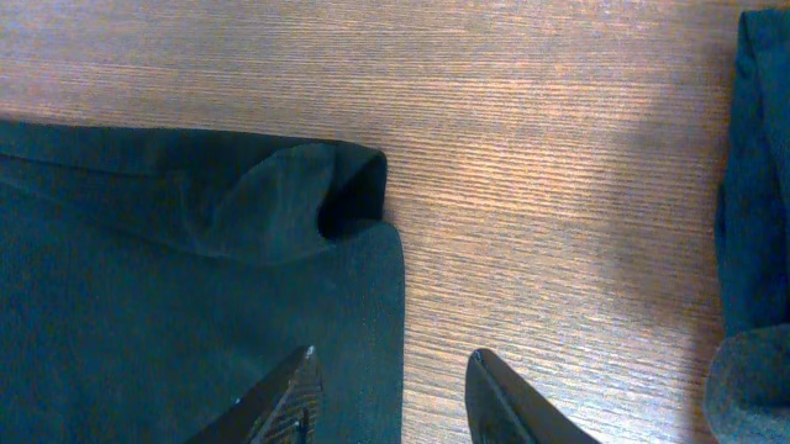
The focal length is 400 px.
1. What lateral offset do the fingertips have to make up to be aligned with the black cloth at 201,257, in cm? Use signs: + is right.
-10.5
2. How much reach is still needed along the approach axis to get level with the black cloth at 201,257, in cm?
11.9
